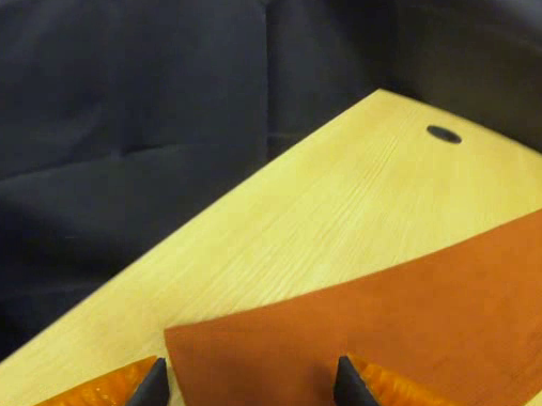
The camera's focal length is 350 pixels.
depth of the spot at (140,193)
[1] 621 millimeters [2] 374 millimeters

[1]

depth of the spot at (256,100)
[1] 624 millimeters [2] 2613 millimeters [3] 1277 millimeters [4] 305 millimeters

[1]

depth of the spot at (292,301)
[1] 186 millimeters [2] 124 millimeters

[1]

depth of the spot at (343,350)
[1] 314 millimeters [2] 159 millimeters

[2]

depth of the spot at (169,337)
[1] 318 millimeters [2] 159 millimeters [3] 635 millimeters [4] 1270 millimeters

[2]

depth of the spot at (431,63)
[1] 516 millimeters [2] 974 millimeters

[1]

